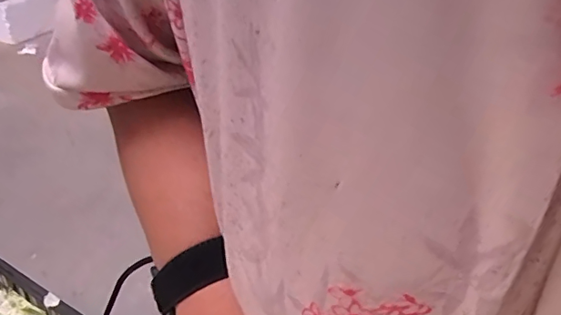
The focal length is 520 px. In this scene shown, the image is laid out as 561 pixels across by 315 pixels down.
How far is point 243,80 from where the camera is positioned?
0.168 m

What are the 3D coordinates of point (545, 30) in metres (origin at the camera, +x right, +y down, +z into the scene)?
(0.053, -0.025, 0.115)

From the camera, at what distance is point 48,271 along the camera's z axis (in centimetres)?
162.3

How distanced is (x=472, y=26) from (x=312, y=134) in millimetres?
48

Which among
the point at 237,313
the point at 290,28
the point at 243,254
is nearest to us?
the point at 290,28

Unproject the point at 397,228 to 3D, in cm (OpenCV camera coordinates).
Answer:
(3.1, 2.0, 14.5)

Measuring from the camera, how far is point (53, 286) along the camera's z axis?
5.125 feet

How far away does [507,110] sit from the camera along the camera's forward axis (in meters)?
0.122

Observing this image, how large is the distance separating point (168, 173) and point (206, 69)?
9.3cm

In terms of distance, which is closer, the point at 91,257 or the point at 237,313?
the point at 237,313

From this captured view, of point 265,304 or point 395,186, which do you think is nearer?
point 395,186

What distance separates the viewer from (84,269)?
1.670 metres

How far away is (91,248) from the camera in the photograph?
1.793 m

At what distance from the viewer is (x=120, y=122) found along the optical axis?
11.72 inches

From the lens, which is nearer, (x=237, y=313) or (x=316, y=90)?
(x=316, y=90)

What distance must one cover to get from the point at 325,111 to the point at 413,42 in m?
0.029

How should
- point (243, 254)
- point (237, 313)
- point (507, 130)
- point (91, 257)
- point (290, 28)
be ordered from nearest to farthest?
point (507, 130), point (290, 28), point (243, 254), point (237, 313), point (91, 257)

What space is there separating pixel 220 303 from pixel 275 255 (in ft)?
0.265

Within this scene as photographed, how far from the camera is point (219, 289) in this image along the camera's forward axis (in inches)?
9.65

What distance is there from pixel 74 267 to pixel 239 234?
166.0 centimetres

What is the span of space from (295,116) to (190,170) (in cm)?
12.6

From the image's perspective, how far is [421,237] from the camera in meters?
0.143

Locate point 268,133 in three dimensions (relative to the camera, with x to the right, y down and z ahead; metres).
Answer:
(-0.004, -0.007, 0.164)
